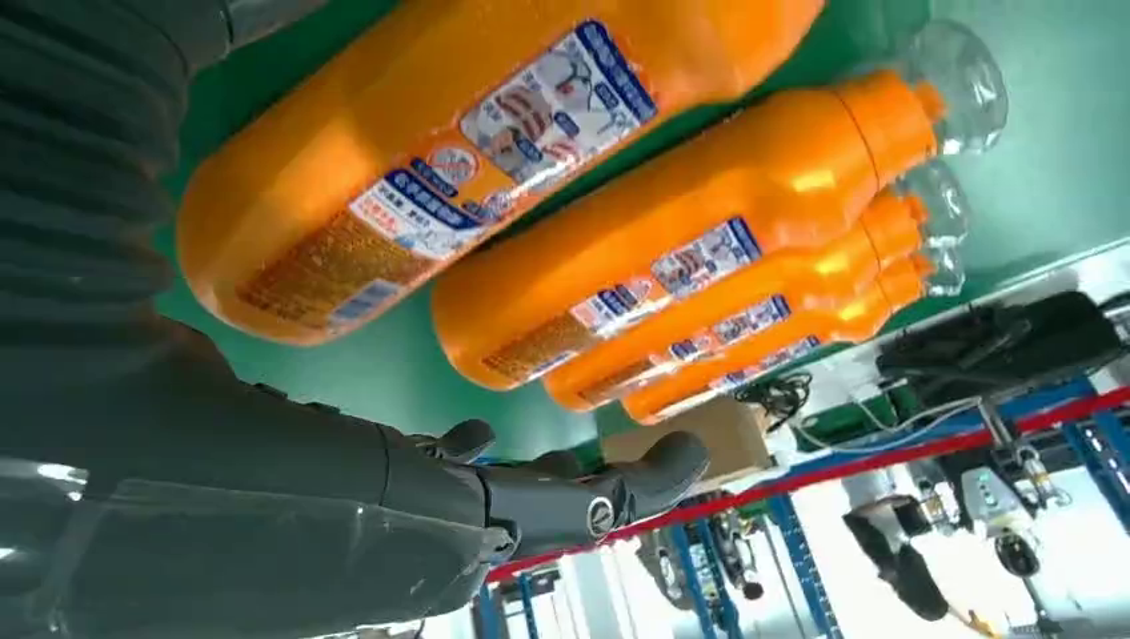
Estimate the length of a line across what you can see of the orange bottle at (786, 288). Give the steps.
Physical size ≈ 29.8 cm
Opposite edges: (570, 408), (961, 193)
Size in pixels = √((961 − 570)² + (408 − 193)²) = 446 px
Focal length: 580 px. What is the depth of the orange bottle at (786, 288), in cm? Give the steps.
Depth = focal length × physical size / size in pixels = 580 × 29.8 / 446 = 38.8 cm
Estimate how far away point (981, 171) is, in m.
0.416
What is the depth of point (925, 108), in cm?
26.2
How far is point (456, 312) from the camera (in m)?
0.320
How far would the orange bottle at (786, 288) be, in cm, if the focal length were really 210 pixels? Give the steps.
Depth = focal length × physical size / size in pixels = 210 × 29.8 / 446 = 14.0 cm
